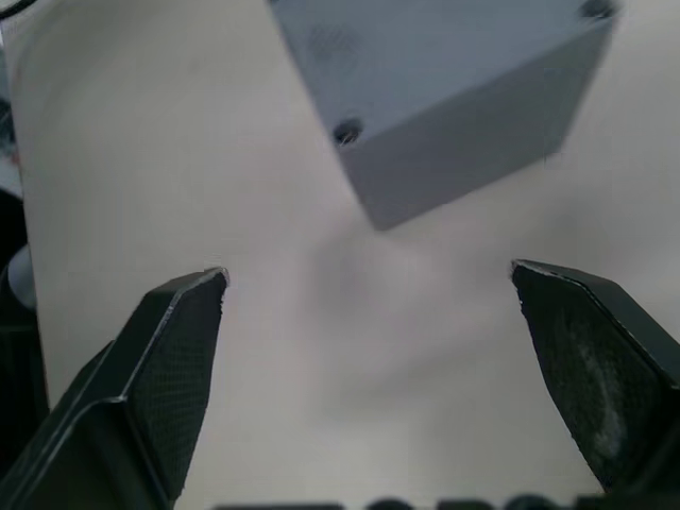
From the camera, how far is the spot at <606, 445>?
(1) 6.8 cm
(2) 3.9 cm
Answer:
1
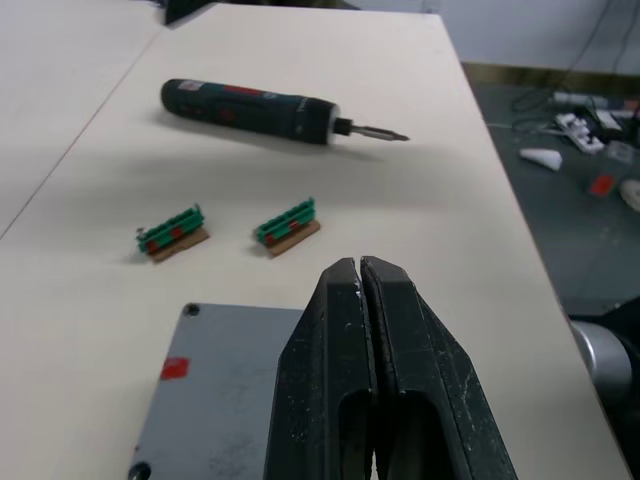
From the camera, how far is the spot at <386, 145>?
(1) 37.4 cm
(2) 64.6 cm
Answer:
1
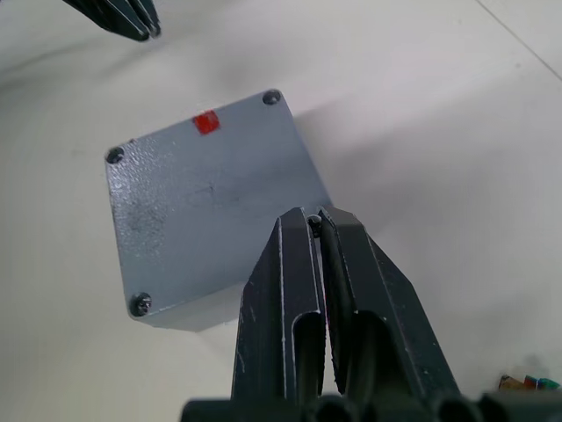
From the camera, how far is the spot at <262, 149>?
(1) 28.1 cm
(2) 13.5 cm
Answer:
2
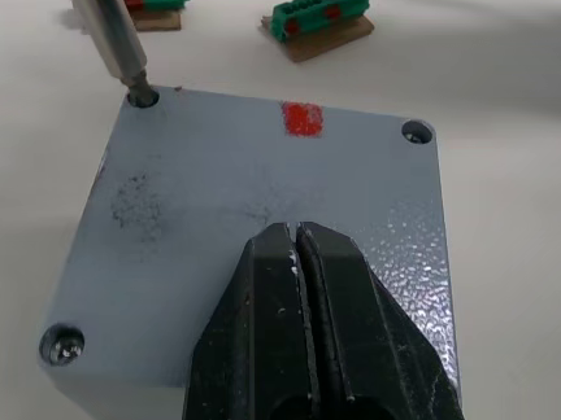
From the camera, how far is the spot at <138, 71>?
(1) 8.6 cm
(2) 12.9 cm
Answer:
2
